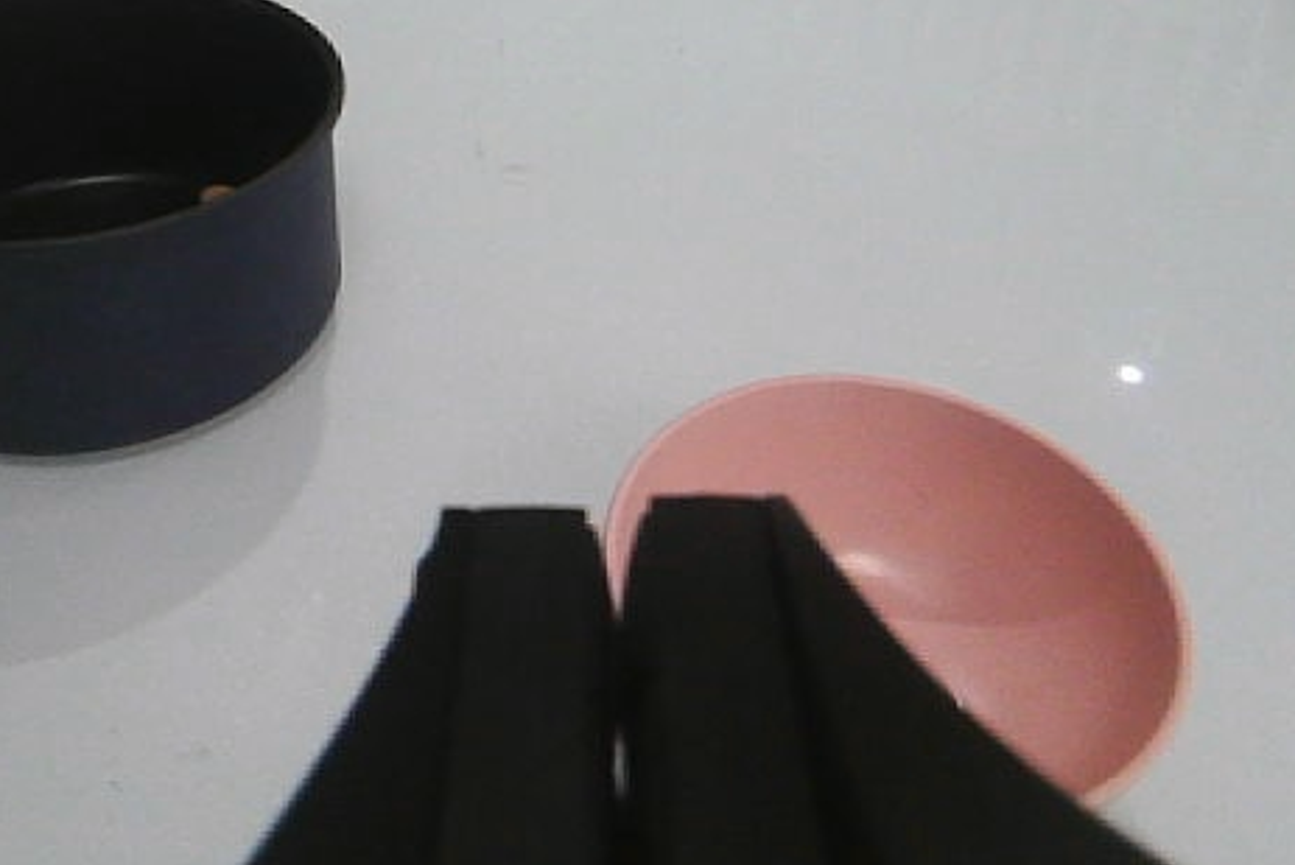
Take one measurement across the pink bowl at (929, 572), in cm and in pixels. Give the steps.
True span ≈ 13.2 cm
Edges: (655, 442), (1185, 668)
Span in the image = √((1185 − 655)² + (668 − 442)²) = 576 px
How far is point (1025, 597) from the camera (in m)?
0.36
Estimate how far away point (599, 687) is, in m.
0.09
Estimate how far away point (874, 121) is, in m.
0.62
